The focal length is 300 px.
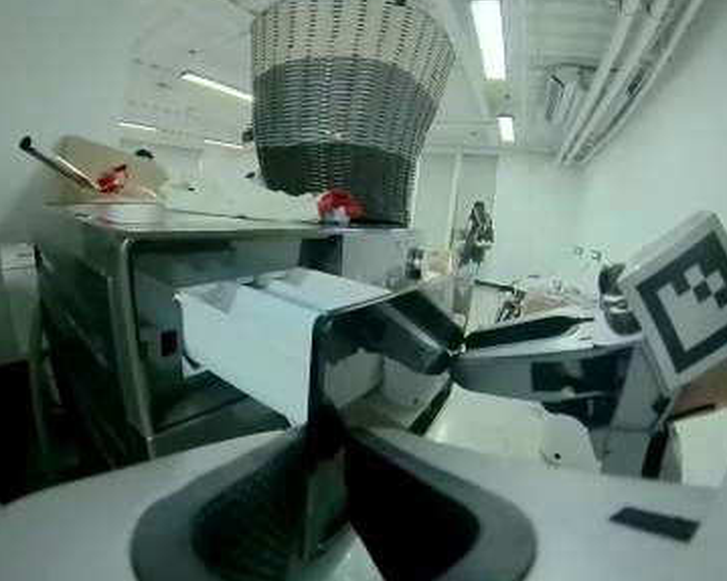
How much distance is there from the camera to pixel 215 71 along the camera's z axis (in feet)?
10.198

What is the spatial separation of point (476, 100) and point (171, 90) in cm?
420.0

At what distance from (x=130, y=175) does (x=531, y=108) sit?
4.391m

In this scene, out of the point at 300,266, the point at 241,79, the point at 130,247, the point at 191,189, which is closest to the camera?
the point at 130,247

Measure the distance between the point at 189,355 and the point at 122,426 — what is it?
0.089 m

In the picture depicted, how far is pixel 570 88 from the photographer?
2348 mm

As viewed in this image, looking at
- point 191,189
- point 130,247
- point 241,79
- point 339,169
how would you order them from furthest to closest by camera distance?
point 241,79
point 339,169
point 191,189
point 130,247

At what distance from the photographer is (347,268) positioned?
320mm

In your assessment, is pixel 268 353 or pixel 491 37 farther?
pixel 491 37

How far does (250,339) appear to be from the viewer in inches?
5.89

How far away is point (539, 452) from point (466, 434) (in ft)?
1.456

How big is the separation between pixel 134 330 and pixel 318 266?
7.59 inches

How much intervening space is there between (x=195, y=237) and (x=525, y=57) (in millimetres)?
3286

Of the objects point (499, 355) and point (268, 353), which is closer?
point (268, 353)

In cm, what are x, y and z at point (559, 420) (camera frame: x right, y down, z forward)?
(110.6, 71.8, 152.5)

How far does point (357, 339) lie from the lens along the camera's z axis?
0.113 meters

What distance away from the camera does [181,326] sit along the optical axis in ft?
0.611

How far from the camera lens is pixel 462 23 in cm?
184.7

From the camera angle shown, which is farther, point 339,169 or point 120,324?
point 339,169

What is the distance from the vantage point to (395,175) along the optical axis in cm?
56.3

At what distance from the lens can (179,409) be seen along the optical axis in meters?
0.185

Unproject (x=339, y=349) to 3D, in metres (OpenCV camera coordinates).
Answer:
(-0.008, 0.021, 0.107)

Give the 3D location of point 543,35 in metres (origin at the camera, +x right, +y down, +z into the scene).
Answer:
(1.599, -2.097, 1.948)
